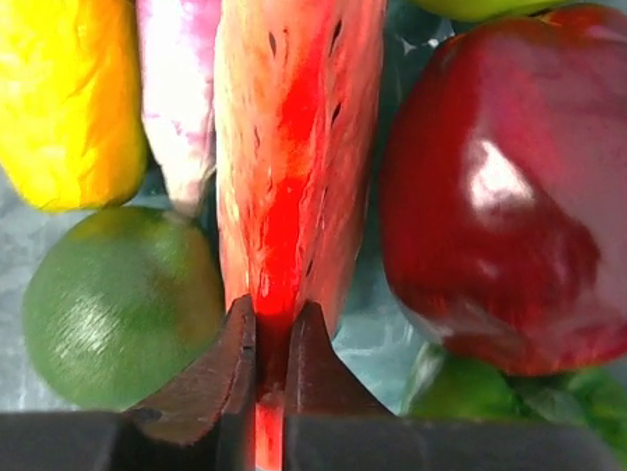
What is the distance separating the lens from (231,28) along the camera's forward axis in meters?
0.11

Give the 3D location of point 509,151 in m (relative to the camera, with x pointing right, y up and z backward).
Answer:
(0.040, 0.017, -0.114)

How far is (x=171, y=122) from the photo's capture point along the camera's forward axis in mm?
166

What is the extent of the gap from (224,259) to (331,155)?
0.05 meters

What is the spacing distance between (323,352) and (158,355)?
0.262 ft

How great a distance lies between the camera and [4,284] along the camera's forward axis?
0.25 meters

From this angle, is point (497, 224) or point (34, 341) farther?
point (34, 341)

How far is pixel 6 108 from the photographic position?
0.499 ft

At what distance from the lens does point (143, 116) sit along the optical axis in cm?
17.0

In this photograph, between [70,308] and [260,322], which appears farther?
[70,308]

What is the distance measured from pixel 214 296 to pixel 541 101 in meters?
0.11

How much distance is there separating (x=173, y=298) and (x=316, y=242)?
57 millimetres

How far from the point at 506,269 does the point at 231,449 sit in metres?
0.07

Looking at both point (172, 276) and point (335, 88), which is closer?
point (335, 88)

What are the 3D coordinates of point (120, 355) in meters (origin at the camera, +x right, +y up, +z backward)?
(-0.059, -0.036, -0.164)

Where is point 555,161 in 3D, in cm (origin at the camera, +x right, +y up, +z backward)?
(4.8, 1.5, -11.1)

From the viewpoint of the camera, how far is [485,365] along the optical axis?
143 millimetres

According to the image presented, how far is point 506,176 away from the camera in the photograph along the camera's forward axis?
11.4cm

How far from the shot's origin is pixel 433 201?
12.5cm

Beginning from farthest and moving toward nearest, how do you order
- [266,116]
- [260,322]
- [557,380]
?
[557,380]
[260,322]
[266,116]

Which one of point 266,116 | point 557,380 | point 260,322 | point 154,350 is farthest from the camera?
point 154,350

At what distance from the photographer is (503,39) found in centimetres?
11.8

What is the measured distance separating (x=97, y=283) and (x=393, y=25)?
0.397ft
